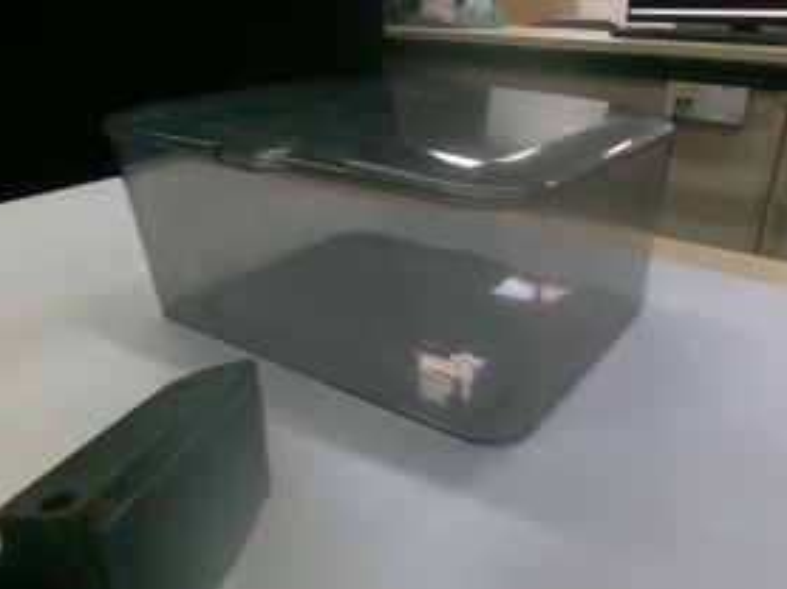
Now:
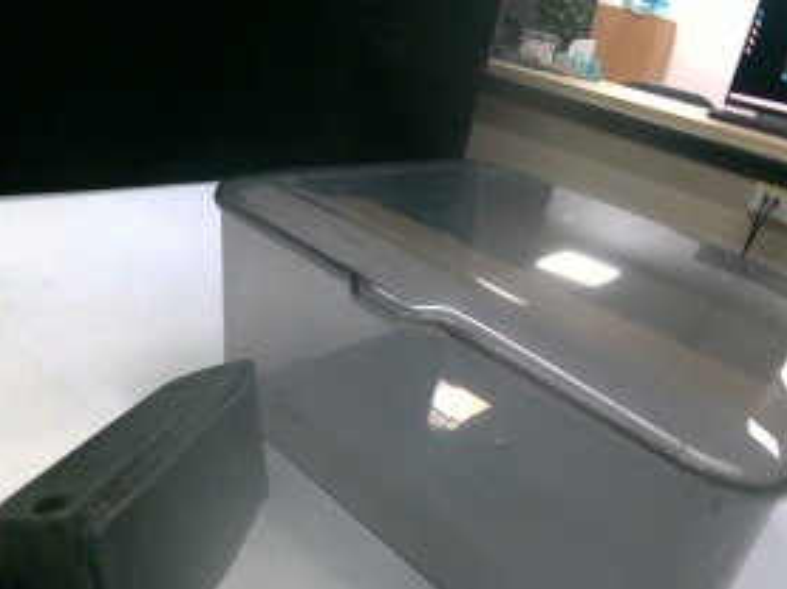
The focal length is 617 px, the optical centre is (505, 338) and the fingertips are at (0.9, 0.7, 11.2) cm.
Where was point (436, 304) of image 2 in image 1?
[278, 148]
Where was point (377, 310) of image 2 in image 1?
[241, 170]
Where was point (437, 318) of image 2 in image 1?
[280, 160]
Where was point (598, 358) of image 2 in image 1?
[407, 154]
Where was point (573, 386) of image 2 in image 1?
[376, 172]
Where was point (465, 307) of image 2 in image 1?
[304, 146]
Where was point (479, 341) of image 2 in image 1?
[313, 165]
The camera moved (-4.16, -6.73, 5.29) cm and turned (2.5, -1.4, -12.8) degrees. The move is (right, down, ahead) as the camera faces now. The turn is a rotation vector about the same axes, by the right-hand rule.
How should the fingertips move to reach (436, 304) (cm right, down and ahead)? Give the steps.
Same point in image 1: (278, 148)
Lens distortion: small
With the camera's turn undone = (278, 148) rotated by (-2.5, 1.4, 12.8) degrees = (341, 136)
Shift in y = 136 − 304 = -168 px
Pixels from centre = 136 − 338 = -202 px
Depth = (focal length × move down − pixels from centre × move ahead) / shift = (617 × (-6.73) − (-202) × 5.29) / (-168) = (-4152.41 − (-1068.58)) / (-168) = -3083.83 / (-168) = 18.4 cm
Right of the camera = (x − centre x) × depth / focal length = (436 − 505) × 18.4 / 617 = -2.1 cm
Down from the camera = (y − centre y) × depth / focal length = (304 − 338) × 18.4 / 617 = -1.0 cm
Offset = (right, down, depth) − fingertips = (-2.1, -1.0, 18.4) − (0.9, 0.7, 11.2) = (-3.0, -1.7, 7.2) cm
Is that point where the fingertips would close? no
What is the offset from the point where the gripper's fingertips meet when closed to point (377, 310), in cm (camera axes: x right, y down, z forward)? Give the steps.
Same point in image 1: (241, 170)
Lens distortion: small
With the camera's turn undone = (241, 170) rotated by (-2.5, 1.4, 12.8) degrees = (301, 149)
Shift in y = 149 − 310 = -161 px
Pixels from centre = 149 − 338 = -189 px
Depth = (focal length × move down − pixels from centre × move ahead) / shift = (617 × (-6.73) − (-189) × 5.29) / (-161) = (-4152.41 − (-999.81)) / (-161) = -3152.6 / (-161) = 19.6 cm
Right of the camera = (x − centre x) × depth / focal length = (377 − 505) × 19.6 / 617 = -4.1 cm
Down from the camera = (y − centre y) × depth / focal length = (310 − 338) × 19.6 / 617 = -0.9 cm
Offset = (right, down, depth) − fingertips = (-4.1, -0.9, 19.6) − (0.9, 0.7, 11.2) = (-5.0, -1.6, 8.4) cm
Is that point where the fingertips would close? no
